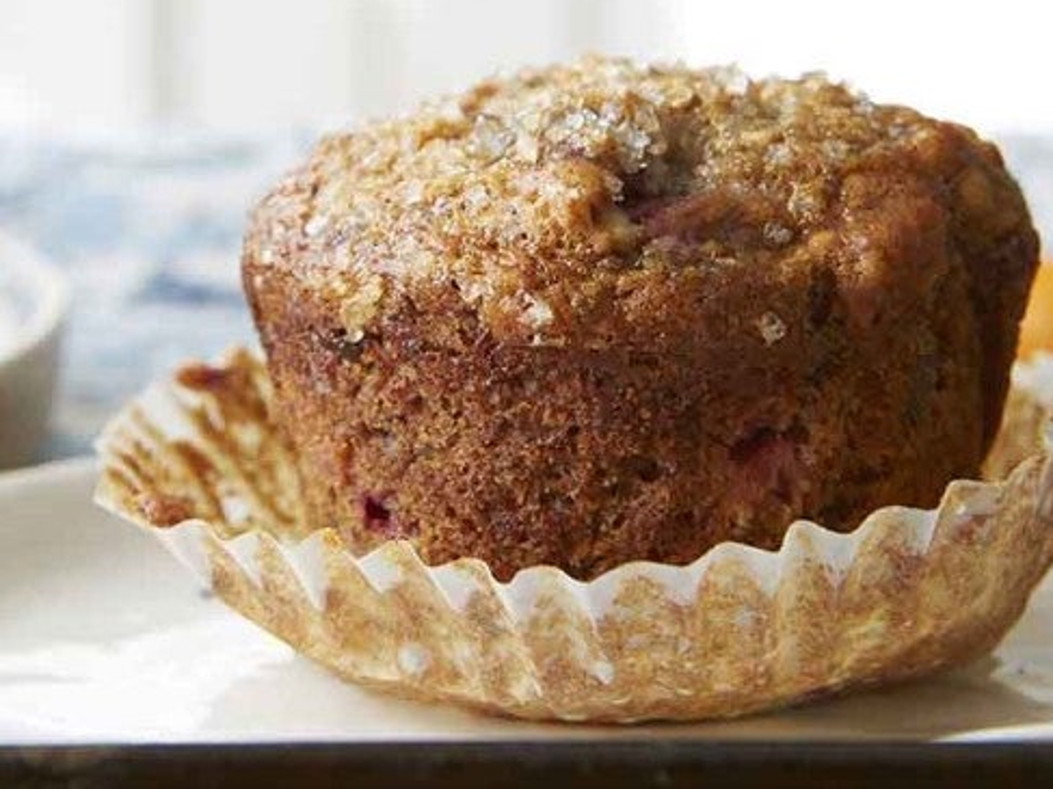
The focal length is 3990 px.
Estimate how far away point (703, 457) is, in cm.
36.9
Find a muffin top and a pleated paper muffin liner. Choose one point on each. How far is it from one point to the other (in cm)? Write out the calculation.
Muffin top: pixel (608, 202), depth ~ 37.1 cm
Pleated paper muffin liner: pixel (632, 610), depth ~ 36.0 cm
Gap in the image plane ~ 3.7 cm
Depth gap = 37.1 - 36.0 = 1.1 cm
Straight-line distance = sqrt(gap in the image plane**2 + depth gap**2) = sqrt(3.7**2 + 1.1**2) = 3.9 cm
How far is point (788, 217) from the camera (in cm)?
37.0
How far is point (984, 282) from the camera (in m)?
0.38
